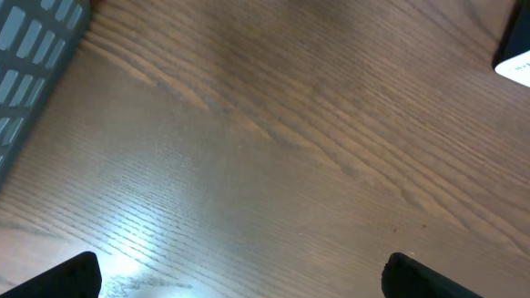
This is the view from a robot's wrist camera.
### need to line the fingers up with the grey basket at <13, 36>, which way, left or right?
left

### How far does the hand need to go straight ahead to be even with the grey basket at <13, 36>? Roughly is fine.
approx. 13 centimetres

